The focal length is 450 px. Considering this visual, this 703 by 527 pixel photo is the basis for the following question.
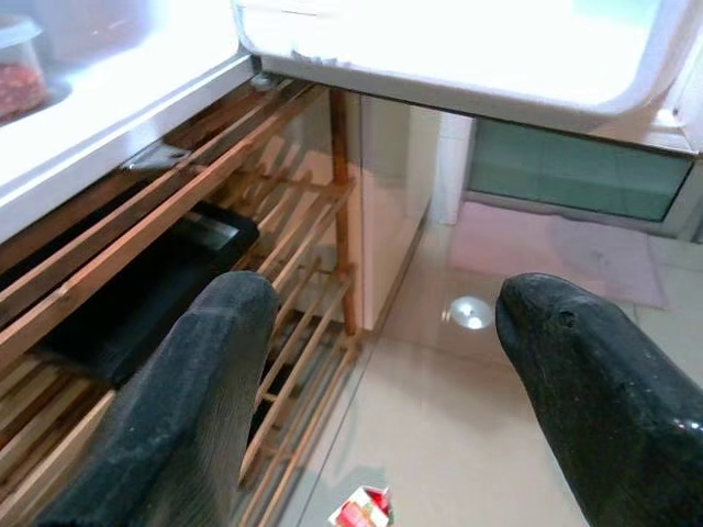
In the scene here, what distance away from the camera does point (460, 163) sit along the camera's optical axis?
1.145 m

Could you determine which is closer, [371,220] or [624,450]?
[624,450]

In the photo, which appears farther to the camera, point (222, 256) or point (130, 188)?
point (222, 256)

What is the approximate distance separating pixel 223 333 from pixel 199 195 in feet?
1.009

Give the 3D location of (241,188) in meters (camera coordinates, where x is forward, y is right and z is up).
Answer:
(0.681, -0.170, 0.104)

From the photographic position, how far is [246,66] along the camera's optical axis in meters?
0.459

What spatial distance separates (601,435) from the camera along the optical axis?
0.067m

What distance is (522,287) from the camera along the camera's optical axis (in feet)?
0.300

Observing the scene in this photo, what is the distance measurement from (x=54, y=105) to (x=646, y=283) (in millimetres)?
1193

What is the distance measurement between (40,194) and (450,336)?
83.1 centimetres

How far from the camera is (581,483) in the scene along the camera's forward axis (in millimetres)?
75

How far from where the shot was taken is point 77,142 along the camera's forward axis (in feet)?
1.067

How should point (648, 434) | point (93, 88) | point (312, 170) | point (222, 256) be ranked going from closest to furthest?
point (648, 434), point (93, 88), point (222, 256), point (312, 170)

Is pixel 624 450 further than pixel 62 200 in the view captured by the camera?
No

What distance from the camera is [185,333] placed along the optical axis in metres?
0.069

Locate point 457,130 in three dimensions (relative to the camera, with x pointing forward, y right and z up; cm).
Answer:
(109.6, 25.8, 31.1)

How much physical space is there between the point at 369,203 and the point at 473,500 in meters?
0.535

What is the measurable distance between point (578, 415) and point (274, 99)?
1.475 feet

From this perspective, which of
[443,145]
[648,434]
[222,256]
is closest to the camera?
[648,434]

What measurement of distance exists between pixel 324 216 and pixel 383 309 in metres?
0.434

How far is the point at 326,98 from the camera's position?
0.600 m

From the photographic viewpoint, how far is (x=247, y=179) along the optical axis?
696 millimetres

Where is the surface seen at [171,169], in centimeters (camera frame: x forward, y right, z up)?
(36.0, -14.6, 7.0)
